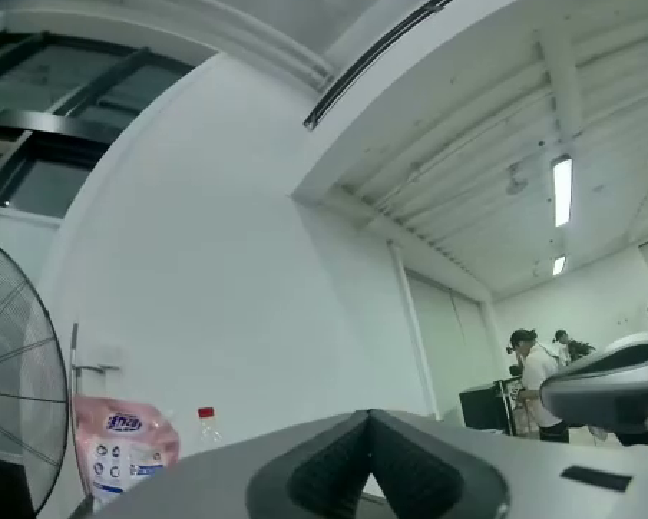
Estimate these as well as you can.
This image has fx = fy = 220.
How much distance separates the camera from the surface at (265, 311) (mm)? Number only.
1042
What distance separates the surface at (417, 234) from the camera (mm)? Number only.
2424
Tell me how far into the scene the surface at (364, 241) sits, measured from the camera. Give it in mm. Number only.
1906
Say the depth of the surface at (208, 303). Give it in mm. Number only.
906
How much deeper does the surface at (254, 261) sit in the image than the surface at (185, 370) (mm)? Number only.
432
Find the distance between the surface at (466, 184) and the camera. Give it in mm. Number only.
1764
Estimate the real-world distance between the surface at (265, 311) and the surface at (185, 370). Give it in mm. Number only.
444
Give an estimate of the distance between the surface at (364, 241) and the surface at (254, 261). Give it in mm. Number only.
1061
